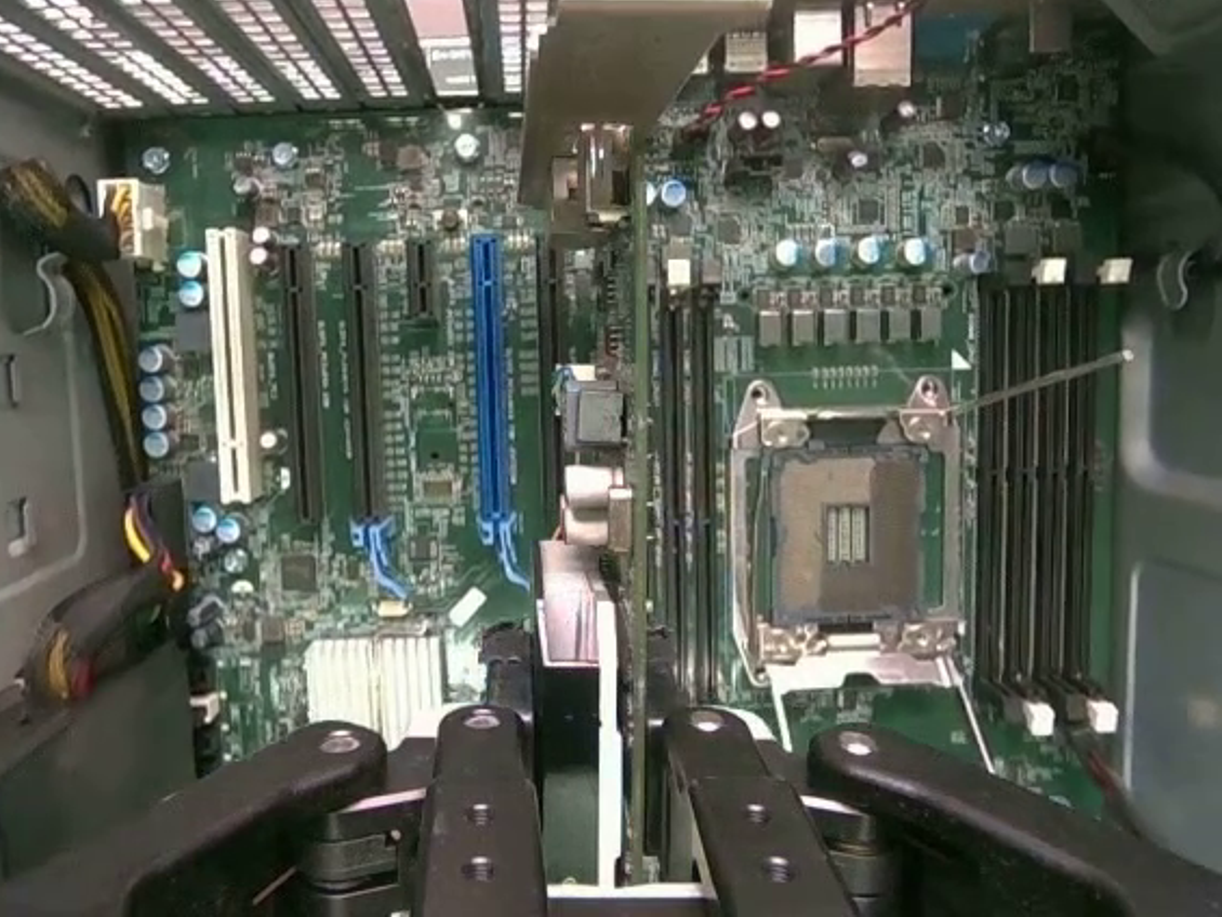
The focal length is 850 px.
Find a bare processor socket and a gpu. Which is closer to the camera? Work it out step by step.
Bare processor socket: pixel (851, 526), depth ≈ 28.1 cm
Gpu: pixel (578, 656), depth ≈ 12.3 cm
Depths: 12.3 < 28.1
Closer to the camera: gpu
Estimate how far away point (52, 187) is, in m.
0.208
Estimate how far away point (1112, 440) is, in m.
0.280
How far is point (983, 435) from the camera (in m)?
0.276
